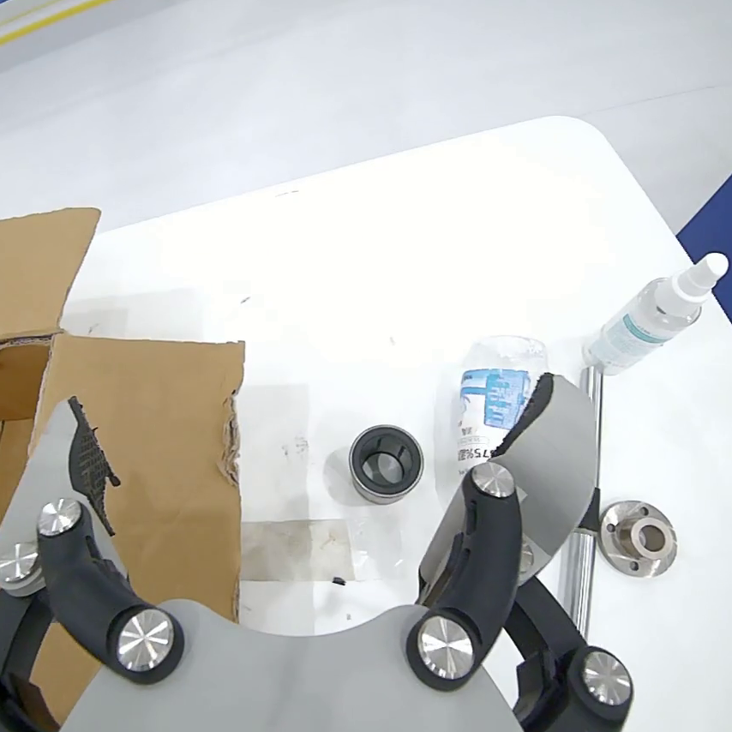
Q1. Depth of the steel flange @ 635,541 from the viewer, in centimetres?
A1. 29.1 cm

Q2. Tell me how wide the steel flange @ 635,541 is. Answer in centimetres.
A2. 5.3 cm

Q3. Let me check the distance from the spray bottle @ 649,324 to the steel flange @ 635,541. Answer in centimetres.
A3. 16.0 cm

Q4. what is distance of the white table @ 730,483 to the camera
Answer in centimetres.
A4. 31.3 cm

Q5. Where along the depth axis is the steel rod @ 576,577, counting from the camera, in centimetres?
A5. 30.0 cm

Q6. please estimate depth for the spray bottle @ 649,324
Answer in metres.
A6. 0.286 m

